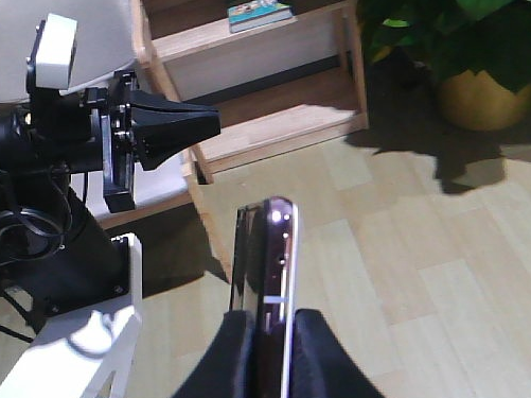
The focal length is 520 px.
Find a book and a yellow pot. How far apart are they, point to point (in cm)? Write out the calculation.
Book: pixel (258, 9), depth ≈ 148.0 cm
Yellow pot: pixel (485, 96), depth ≈ 157.0 cm
Difference in the image plane ≈ 71.0 cm
Depth difference = 157.0 - 148.0 = 9.0 cm
Straight-line distance = √(difference in the image plane² + depth difference²) = √(71.0² + 9.0²) = 71.6 cm
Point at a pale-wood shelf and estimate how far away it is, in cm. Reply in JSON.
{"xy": [282, 98], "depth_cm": 193.2}
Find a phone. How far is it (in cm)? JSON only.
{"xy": [268, 257], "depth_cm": 12.4}
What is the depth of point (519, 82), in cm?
133.2
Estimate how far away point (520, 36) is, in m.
1.264
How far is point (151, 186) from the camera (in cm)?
121.8
